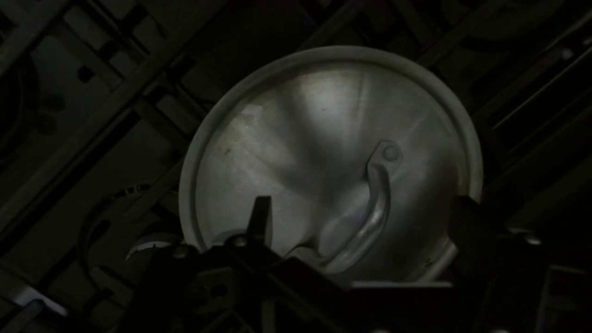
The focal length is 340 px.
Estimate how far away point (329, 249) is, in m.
0.219
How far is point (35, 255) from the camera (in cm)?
26.5
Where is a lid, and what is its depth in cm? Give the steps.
Location: (338, 134)
Endpoints: (197, 130), (480, 191)
Span in the image = sqrt((480 - 197)^2 + (191 - 130)^2) = 289 px
True span ≈ 17.7 cm
Distance from the camera = focal length * true span / span in the image = 340 * 17.7 / 289 = 20.8 cm
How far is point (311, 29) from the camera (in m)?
0.212
